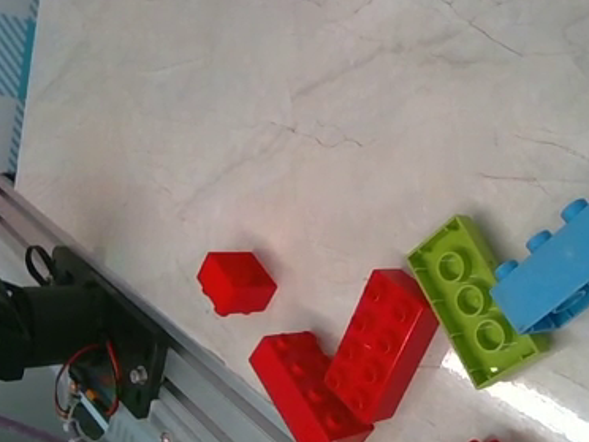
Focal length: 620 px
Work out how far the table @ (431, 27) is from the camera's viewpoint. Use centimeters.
Around 28.3 centimeters.
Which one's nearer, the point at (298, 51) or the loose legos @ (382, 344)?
The loose legos @ (382, 344).
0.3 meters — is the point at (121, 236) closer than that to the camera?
No.
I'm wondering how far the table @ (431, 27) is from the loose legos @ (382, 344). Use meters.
Around 0.143 meters.
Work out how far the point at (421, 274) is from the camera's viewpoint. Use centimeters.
Around 26.6 centimeters.
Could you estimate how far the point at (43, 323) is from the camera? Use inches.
Around 17.5 inches.
